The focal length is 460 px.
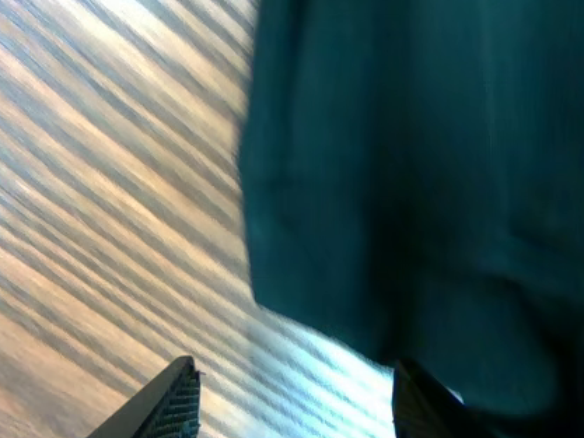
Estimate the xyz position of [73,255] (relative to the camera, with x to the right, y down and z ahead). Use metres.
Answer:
(-0.059, 0.010, 0.124)

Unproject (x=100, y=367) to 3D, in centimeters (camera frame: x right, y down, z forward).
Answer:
(-5.9, 4.6, 14.0)

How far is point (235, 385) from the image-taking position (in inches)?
5.58

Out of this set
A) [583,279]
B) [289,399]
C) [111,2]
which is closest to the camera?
[111,2]

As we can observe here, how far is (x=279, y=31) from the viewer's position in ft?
0.317

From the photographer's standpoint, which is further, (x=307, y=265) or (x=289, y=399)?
(x=289, y=399)

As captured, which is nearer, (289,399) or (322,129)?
(322,129)

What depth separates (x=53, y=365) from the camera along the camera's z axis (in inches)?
5.54

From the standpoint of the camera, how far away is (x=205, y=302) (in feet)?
0.423

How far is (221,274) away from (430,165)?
6.2 cm

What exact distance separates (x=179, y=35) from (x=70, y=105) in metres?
0.031

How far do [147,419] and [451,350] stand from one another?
0.090 m

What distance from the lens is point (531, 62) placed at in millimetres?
98

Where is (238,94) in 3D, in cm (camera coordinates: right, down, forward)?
(-1.2, -2.8, 10.4)

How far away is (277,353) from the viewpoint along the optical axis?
13.6 centimetres

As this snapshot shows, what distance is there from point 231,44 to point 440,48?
0.148 ft

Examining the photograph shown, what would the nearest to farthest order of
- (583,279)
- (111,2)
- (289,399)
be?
(111,2)
(583,279)
(289,399)

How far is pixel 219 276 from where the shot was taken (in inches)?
4.92

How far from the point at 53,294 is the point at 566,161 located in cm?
14.0

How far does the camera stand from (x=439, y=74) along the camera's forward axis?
99mm

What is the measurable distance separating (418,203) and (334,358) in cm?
5.5

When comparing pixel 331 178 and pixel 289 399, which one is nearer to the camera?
pixel 331 178

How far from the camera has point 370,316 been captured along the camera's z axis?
12.7cm
